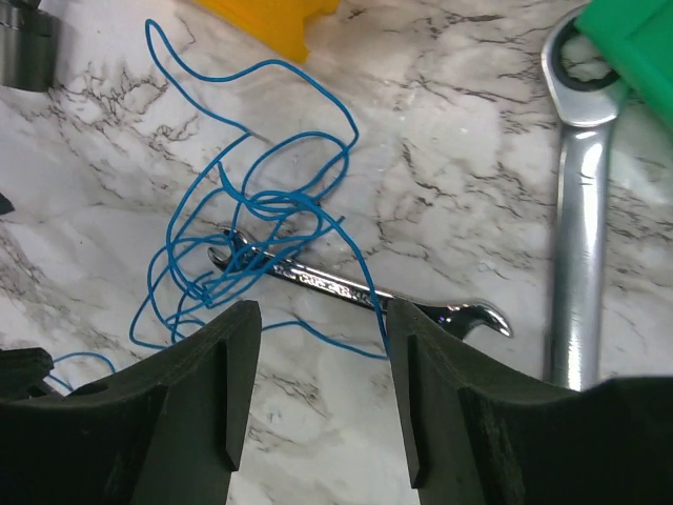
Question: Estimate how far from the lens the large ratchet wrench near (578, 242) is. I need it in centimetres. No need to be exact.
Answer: about 16 cm

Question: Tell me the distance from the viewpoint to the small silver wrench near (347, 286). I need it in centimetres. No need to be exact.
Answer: about 20 cm

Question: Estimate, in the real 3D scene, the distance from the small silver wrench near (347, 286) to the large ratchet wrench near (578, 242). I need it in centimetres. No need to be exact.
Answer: about 10 cm

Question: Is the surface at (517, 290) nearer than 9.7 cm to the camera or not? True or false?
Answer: false

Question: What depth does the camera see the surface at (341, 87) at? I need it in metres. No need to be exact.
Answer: about 0.18 m

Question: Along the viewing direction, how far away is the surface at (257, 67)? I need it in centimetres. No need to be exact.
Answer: about 19 cm

